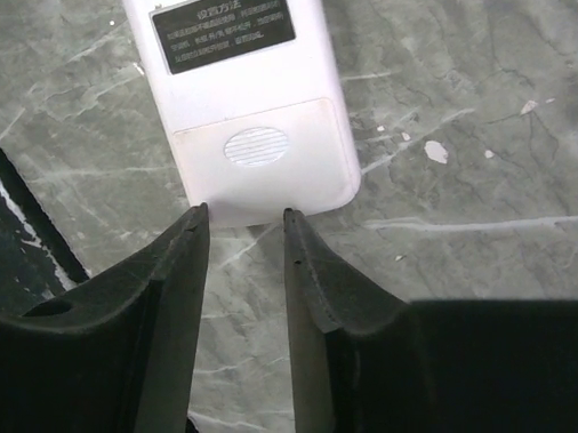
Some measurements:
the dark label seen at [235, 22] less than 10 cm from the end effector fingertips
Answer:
yes
